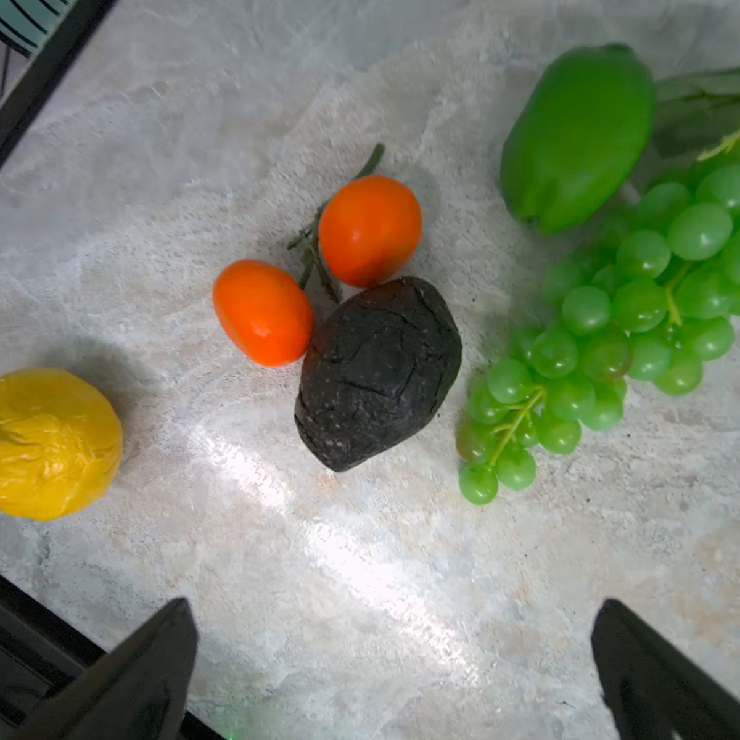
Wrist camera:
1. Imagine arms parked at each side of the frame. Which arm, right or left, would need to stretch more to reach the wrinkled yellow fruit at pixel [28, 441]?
right
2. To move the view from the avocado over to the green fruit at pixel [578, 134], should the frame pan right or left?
right
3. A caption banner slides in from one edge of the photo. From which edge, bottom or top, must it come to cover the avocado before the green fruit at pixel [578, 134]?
bottom
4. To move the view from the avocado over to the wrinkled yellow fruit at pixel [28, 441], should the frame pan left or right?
left
